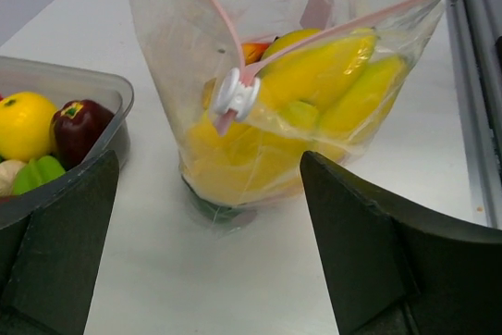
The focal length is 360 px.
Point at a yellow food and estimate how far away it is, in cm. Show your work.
Position in the image: (18, 122)
Edges: (16, 159), (24, 92)
Size in pixels = sqrt((24 - 16)^2 + (159 - 92)^2) = 67 px
True size ≈ 7.6 cm
Distance from the camera = focal length * true size / size in pixels = 360 * 7.6 / 67 = 40.8 cm
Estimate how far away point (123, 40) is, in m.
0.591
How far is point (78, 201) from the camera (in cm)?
10.6
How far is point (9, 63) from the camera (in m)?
0.431
